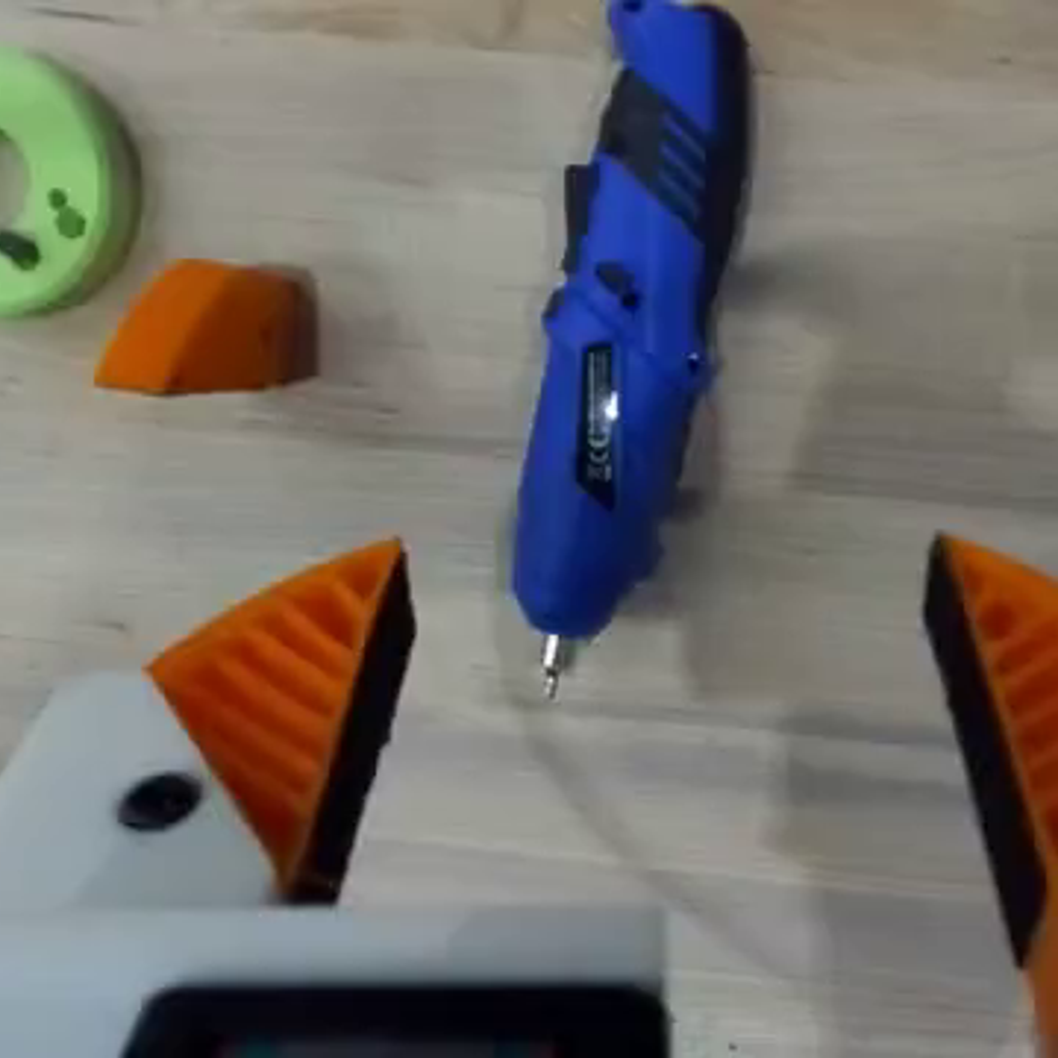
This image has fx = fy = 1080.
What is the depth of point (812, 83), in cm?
35.6
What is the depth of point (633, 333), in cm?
33.0
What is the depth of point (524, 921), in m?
0.107
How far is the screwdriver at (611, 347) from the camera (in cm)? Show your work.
Real span ≈ 5.4 cm
Edge pixels: (544, 337), (712, 364)
Apparent span = sqrt((712 - 544)^2 + (364 - 337)^2) = 170 px
Depth = focal length * real span / apparent span = 1080 * 5.4 / 170 = 34.3 cm
